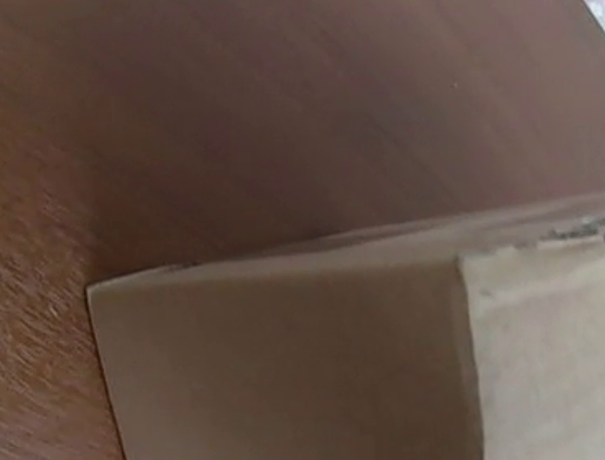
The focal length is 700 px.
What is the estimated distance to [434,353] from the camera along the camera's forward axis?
0.11 metres

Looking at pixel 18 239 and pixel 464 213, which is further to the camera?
pixel 464 213

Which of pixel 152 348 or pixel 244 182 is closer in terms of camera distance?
pixel 152 348

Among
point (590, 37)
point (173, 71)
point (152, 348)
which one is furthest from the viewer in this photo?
point (590, 37)

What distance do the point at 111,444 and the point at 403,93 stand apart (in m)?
0.23

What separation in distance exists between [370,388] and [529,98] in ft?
1.20

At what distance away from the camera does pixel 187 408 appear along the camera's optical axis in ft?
0.62

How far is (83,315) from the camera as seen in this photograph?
0.756 feet

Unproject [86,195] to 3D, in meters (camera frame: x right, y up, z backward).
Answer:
(-0.075, 0.012, -0.236)

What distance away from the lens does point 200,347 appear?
0.576 feet

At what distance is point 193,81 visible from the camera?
271 millimetres

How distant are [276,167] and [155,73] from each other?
0.214 ft

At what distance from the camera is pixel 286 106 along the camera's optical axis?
0.30m

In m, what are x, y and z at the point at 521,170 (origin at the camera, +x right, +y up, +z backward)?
(0.139, 0.037, -0.422)

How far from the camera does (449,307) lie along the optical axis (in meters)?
0.11

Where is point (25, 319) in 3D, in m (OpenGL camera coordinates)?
(-0.091, -0.029, -0.216)

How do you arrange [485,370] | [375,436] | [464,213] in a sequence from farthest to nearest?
[464,213], [375,436], [485,370]

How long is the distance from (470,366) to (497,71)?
347 mm

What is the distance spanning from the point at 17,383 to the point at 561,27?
0.46m

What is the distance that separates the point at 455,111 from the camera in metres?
0.38

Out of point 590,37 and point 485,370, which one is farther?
point 590,37

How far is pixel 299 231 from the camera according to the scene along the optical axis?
29.8 centimetres
